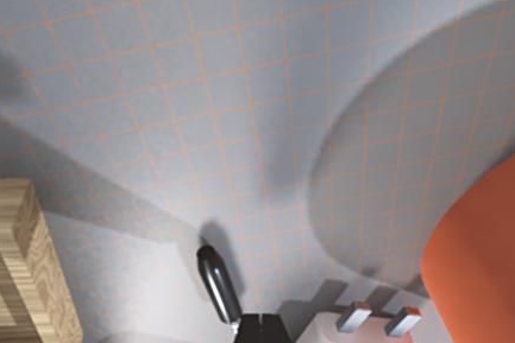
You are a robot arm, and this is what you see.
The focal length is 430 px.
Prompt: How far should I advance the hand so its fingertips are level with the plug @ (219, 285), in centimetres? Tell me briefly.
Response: About 1.3 centimetres.

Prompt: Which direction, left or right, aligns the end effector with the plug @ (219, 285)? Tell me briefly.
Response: Going by the photo, left.

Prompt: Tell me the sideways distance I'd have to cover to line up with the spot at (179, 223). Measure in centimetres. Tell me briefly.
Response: Probably 2.6 centimetres to the left.

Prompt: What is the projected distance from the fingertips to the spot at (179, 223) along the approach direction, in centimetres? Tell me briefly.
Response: The spot at (179, 223) is 1.8 centimetres ahead.

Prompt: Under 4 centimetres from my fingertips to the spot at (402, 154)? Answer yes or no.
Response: no

